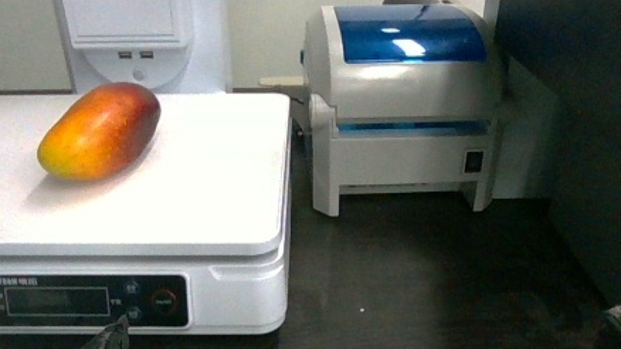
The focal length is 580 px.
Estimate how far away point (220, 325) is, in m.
0.381
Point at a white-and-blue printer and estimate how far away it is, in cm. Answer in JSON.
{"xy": [406, 105], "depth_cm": 49.8}
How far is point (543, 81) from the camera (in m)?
0.416
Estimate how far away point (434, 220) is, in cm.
55.1
